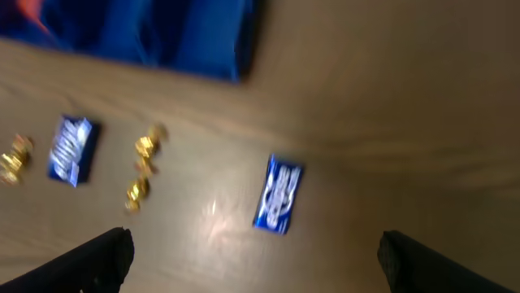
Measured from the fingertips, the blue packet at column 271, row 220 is 0.188 meters away.
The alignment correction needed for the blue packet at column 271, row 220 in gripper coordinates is 0.011 meters to the right and 0.126 meters down.
